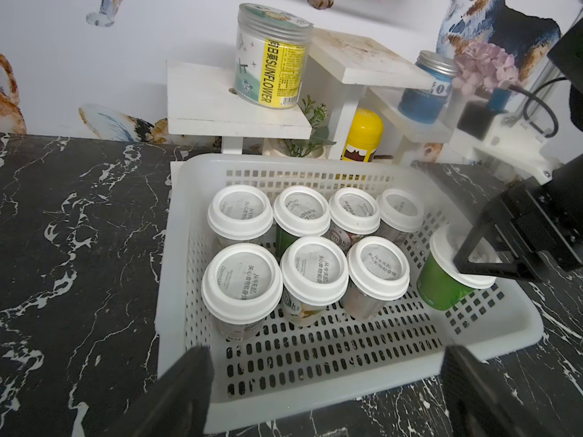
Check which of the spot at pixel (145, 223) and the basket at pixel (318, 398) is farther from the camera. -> That would be the spot at pixel (145, 223).
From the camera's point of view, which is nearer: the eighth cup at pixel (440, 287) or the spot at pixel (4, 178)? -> The eighth cup at pixel (440, 287) is closest.
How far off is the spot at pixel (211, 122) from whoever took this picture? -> Somewhere near 30.3 cm.
